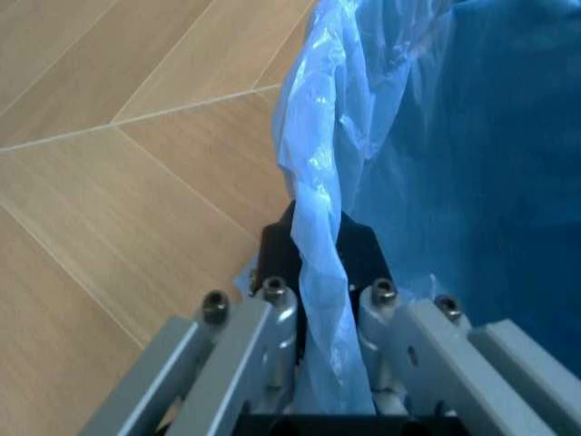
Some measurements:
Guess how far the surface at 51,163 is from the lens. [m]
0.370 m or so.
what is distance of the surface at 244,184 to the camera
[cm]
36.5 cm, roughly.
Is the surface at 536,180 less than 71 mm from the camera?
nope
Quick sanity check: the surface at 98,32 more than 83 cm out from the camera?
nope
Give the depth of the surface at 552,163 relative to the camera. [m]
I'd estimate 0.175 m.
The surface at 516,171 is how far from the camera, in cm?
Estimated at 18.2 cm.
